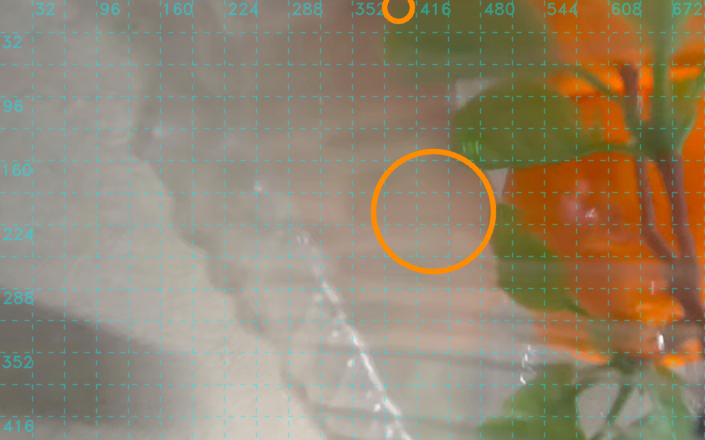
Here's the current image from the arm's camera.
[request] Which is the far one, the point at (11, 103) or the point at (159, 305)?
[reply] The point at (159, 305)
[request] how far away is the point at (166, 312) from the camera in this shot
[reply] Roughly 11 cm
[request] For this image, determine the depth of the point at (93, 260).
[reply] Roughly 10 cm
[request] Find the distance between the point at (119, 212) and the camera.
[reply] Roughly 10 cm
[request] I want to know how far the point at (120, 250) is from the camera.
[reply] Roughly 10 cm
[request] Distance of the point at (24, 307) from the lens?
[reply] Roughly 9 cm
